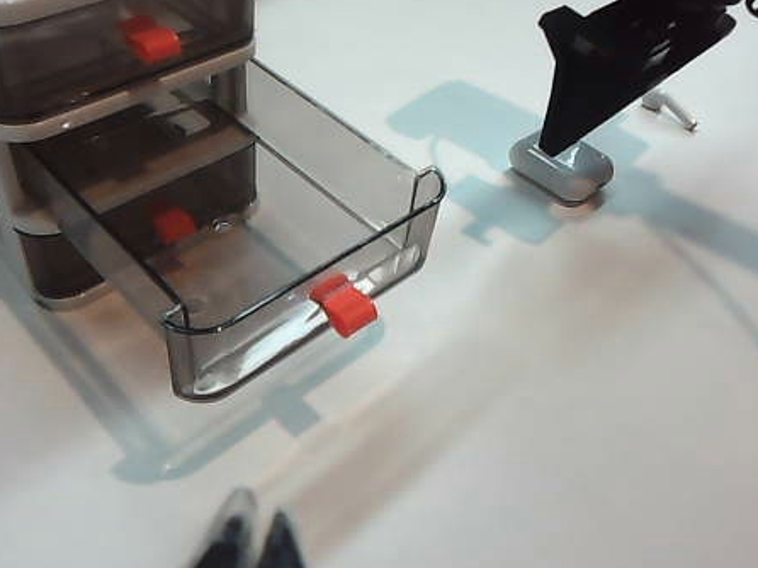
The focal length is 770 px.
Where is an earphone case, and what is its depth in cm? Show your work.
Pixel: (558, 170)
Edges: (522, 139), (601, 190)
Size in the image = √((601 - 522)² + (190 - 139)²) = 94 px
Actual size ≈ 5.5 cm
Distance from the camera = focal length × actual size / size in the image = 770 × 5.5 / 94 = 45.1 cm
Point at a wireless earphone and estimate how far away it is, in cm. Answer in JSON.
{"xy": [672, 107], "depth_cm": 52.9}
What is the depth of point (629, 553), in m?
0.297
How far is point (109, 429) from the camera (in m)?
0.326
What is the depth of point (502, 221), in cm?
44.0
